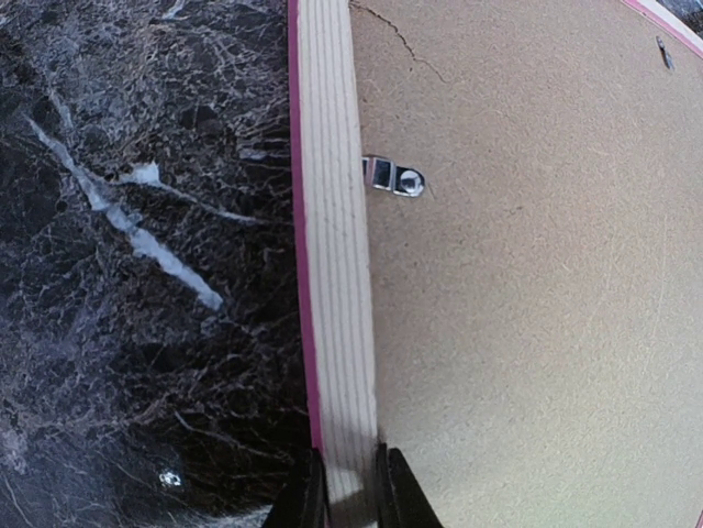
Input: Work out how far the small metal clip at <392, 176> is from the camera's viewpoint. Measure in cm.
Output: 10.3cm.
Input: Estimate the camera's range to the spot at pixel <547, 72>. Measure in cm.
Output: 11.4cm.
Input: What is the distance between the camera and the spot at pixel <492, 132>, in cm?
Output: 10.8cm.
